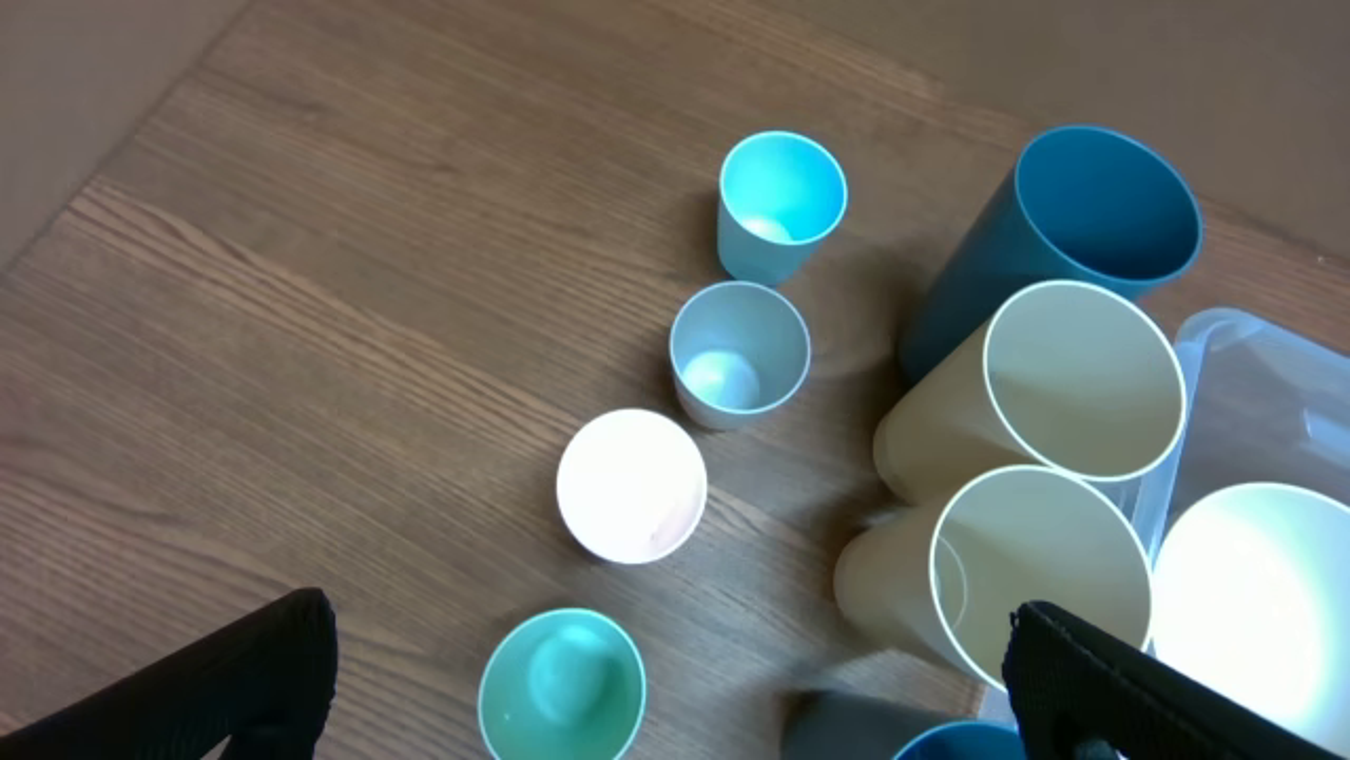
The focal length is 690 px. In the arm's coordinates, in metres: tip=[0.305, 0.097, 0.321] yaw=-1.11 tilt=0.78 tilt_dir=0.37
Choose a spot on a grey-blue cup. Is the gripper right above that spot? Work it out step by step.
Grey-blue cup: pixel (739, 330)
Where the gripper would land: (623, 612)
Gap right in the picture ≈ 0.065 m
Gap up in the picture ≈ 0.167 m
Picture right, in the arm's axes = (cos(yaw), sin(yaw)) = (cos(-1.11), sin(-1.11)) = (0.445, -0.896)
Picture up, in the arm's axes = (-sin(yaw), cos(yaw)) = (0.896, 0.445)
Move = gap right × picture right + gap up × picture up = 0.065 × (0.445, -0.896) + 0.167 × (0.896, 0.445) = (0.179, 0.016) m
Target = tip + move = (0.305, 0.097) + (0.179, 0.016) = (0.484, 0.113) m
Length of the move = √(0.179² + 0.016²) = 0.180 m
Lined up (within 0.02 m)? 0.180 ≥ 0.02, so no
